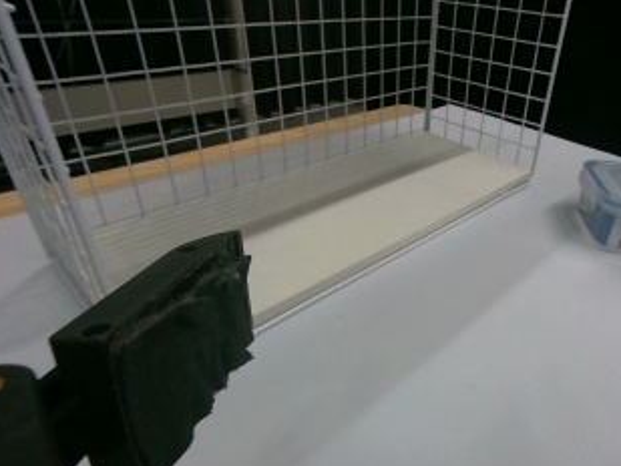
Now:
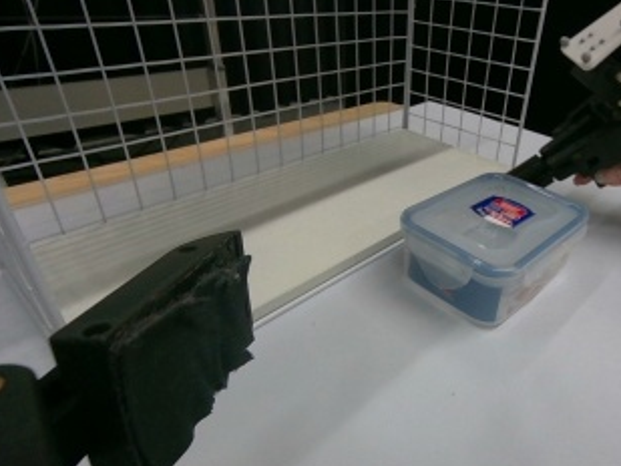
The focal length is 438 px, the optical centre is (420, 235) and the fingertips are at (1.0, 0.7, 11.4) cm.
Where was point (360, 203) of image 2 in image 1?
[383, 203]
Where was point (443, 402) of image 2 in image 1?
[459, 394]
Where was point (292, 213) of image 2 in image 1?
[317, 211]
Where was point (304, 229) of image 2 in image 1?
[328, 227]
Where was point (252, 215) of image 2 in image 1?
[279, 213]
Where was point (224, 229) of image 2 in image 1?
[240, 228]
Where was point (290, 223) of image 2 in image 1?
[315, 221]
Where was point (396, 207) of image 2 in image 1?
[417, 208]
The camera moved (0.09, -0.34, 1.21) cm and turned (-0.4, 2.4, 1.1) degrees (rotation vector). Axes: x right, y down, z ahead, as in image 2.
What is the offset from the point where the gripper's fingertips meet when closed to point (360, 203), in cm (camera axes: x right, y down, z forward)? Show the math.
Match in image 1: (383, 203)
Lens distortion: small
Without the rotation = (383, 203) rotated by (0.4, -2.4, -1.1) degrees = (364, 201)
Shift in x = 364 - 360 = 4 px, too small to triangulate
Depth ≈ 37.2 cm
Right of the camera = (x - centre x) · depth / focal length = (360 - 420) · 37.2 / 438 = -5.1 cm
Down from the camera = (y - centre y) · depth / focal length = (203 - 235) · 37.2 / 438 = -2.7 cm
Offset = (right, down, depth) - fingertips = (-5.1, -2.7, 37.2) - (1.0, 0.7, 11.4) = (-6.1, -3.4, 25.8) cm
Would the fingertips close on that exact spot? no
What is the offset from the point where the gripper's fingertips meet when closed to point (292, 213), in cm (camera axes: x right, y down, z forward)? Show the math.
Match in image 1: (317, 211)
Lens distortion: small
Without the rotation = (317, 211) rotated by (0.4, -2.4, -1.1) degrees = (297, 210)
Shift in x = 297 - 292 = 5 px, too small to triangulate
Depth ≈ 34.9 cm
Right of the camera = (x - centre x) · depth / focal length = (292 - 420) · 34.9 / 438 = -10.2 cm
Down from the camera = (y - centre y) · depth / focal length = (213 - 235) · 34.9 / 438 = -1.8 cm
Offset = (right, down, depth) - fingertips = (-10.2, -1.8, 34.9) - (1.0, 0.7, 11.4) = (-11.2, -2.5, 23.5) cm
Would the fingertips close on that exact spot? no
